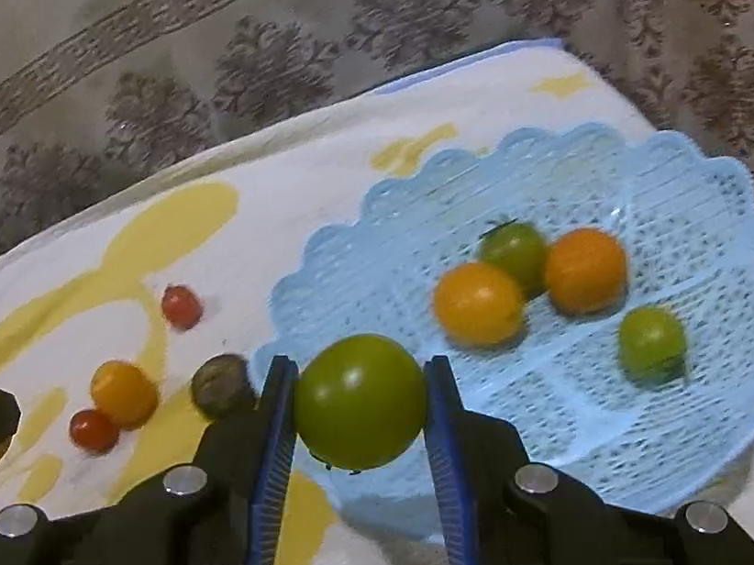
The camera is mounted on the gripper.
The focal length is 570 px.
Judging by the image, how wide do you think the green tomato seen at (363, 392) is?
=> approx. 2.9 centimeters
Which of the two, the light blue lattice basket or the red cherry tomato seen at (180, 304), is further from the camera?
=> the red cherry tomato
